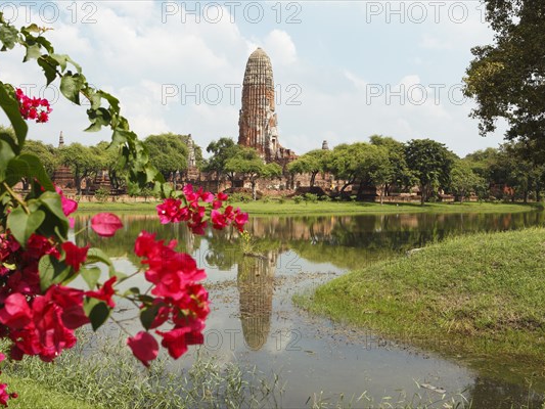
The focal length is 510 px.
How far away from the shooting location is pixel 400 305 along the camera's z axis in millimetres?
10573

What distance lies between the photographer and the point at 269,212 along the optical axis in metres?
41.3

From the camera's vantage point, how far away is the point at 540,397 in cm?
685

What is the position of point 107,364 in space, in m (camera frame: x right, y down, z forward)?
(-2.22, 2.15, 6.87)

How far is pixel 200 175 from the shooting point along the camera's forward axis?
74922mm

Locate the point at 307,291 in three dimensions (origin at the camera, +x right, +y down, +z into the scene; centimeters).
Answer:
(88, 222, 1308)

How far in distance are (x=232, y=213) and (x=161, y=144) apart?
6217 centimetres

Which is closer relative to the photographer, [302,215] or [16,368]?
[16,368]

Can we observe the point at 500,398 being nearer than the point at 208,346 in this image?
Yes

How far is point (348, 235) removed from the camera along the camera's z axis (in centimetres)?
2605

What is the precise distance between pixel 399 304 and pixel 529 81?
674 cm

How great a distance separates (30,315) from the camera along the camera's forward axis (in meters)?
1.21

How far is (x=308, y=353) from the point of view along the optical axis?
8569mm

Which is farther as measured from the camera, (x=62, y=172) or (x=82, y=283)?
(x=62, y=172)

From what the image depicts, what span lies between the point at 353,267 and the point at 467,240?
4220 mm

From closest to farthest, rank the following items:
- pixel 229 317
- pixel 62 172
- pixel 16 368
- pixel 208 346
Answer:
pixel 16 368 < pixel 208 346 < pixel 229 317 < pixel 62 172

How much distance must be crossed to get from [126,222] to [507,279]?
24649 mm

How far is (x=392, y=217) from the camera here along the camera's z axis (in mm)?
41586

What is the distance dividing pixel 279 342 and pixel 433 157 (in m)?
48.7

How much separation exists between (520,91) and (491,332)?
6629 millimetres

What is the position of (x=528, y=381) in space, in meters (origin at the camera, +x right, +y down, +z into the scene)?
(3.60, 2.50, 7.31)

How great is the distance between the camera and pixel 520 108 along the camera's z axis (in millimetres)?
14019

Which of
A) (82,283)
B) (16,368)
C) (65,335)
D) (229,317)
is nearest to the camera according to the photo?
(65,335)
